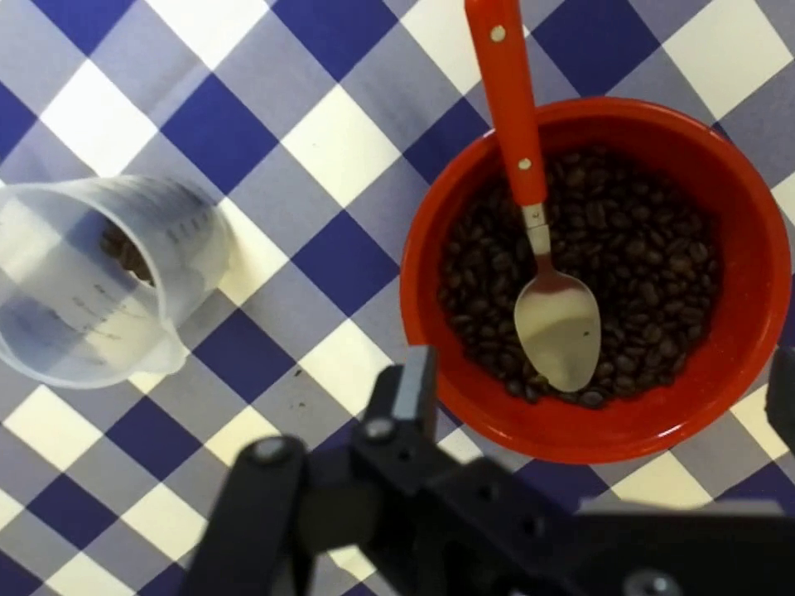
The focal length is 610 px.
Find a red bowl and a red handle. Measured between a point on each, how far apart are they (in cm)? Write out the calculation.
Red bowl: at (564, 433), depth ~ 28.8 cm
Red handle: at (523, 143), depth ~ 21.8 cm
Difference across the image ~ 12.2 cm
Depth difference = 28.8 - 21.8 = 7.0 cm
Distance = sqrt(difference across the image**2 + depth difference**2) = sqrt(12.2**2 + 7.0**2) = 14.1 cm
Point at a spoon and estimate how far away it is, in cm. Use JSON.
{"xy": [556, 309], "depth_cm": 29.8}
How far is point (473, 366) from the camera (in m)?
0.30
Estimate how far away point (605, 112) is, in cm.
23.2
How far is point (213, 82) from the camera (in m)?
0.29
